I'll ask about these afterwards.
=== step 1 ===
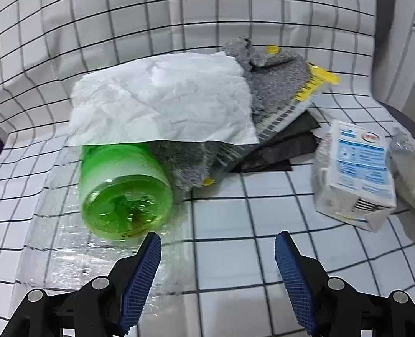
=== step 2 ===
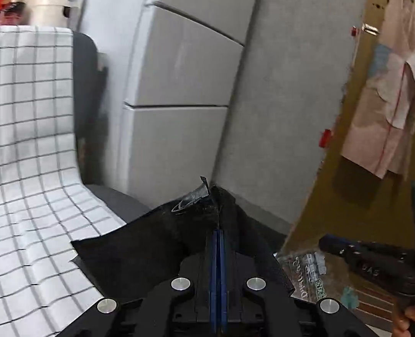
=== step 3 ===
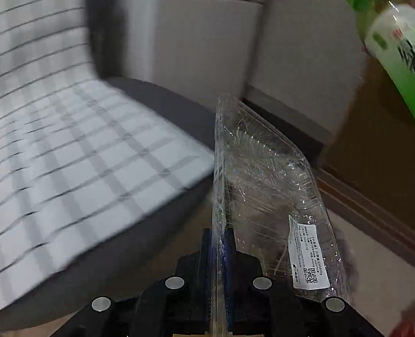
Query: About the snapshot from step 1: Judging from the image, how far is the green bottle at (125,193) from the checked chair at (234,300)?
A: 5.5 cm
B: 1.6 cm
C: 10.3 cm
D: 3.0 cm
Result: C
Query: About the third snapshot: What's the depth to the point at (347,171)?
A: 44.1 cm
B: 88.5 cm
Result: B
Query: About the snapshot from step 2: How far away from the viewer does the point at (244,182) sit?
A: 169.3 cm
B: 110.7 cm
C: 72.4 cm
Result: B
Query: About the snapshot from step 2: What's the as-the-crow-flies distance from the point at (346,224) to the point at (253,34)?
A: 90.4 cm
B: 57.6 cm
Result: A
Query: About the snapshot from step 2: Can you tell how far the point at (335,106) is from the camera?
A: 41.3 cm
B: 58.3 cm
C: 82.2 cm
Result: C
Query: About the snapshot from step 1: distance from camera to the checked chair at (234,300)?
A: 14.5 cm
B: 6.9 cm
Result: A
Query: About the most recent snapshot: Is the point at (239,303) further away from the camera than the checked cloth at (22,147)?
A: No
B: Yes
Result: A
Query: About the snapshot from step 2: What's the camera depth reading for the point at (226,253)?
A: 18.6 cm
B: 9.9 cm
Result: B
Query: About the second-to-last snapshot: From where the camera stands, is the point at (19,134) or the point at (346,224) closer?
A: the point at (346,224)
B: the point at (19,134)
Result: B
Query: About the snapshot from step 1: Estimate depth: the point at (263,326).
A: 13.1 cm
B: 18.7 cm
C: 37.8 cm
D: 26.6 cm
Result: A
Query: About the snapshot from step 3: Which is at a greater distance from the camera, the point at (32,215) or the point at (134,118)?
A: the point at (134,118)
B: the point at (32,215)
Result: A
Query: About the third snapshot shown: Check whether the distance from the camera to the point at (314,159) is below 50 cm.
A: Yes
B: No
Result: B
